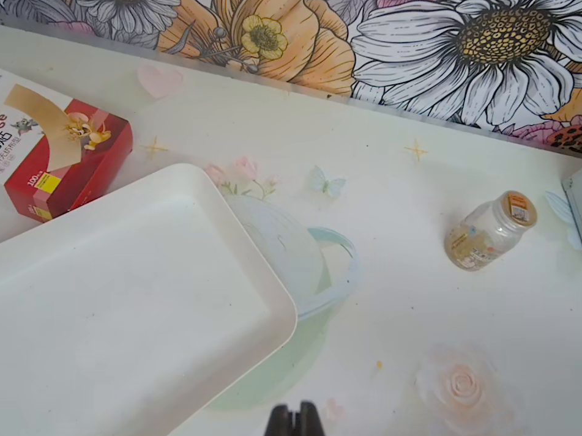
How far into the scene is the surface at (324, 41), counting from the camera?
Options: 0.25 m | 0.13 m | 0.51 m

0.51 m

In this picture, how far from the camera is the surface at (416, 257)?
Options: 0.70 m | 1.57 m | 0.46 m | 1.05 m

0.46 m

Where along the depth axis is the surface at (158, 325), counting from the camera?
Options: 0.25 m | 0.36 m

0.36 m

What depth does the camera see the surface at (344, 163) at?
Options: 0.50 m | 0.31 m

0.50 m

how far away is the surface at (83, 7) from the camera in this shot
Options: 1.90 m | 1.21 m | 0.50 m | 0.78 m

0.50 m

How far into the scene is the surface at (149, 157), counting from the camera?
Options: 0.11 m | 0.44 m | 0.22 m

0.44 m

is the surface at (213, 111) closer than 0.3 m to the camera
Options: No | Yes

No

